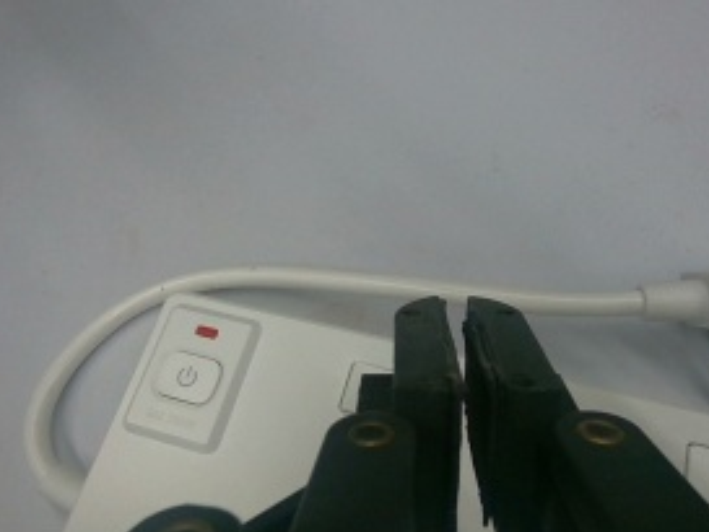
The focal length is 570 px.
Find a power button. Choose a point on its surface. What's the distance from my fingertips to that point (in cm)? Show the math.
Where the fingertips would meet: pixel (448, 343), depth ≈ 11.2 cm
Power button: pixel (188, 374), depth ≈ 15.9 cm
Forward = object depth − fingertip depth = 15.9 − 11.2 = 4.7 cm
Right of the fingertips ≈ -7.0 cm
Down from the fingertips ≈ 1.2 cm
Total distance = √(forward² + right² + down²) = √(4.7² + (-7.0)² + 1.2²) = 8.5 cm
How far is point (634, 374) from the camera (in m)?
0.172
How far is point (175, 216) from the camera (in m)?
0.212
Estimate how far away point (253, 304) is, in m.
0.195
